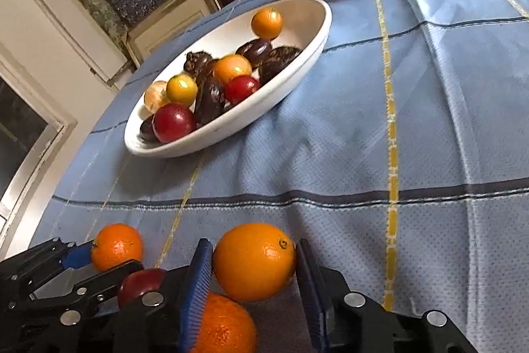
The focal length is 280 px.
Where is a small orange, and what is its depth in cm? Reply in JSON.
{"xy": [254, 261], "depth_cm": 10.7}
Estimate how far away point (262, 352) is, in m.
0.113
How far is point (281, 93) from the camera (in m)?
0.195
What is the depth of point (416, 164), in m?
0.131
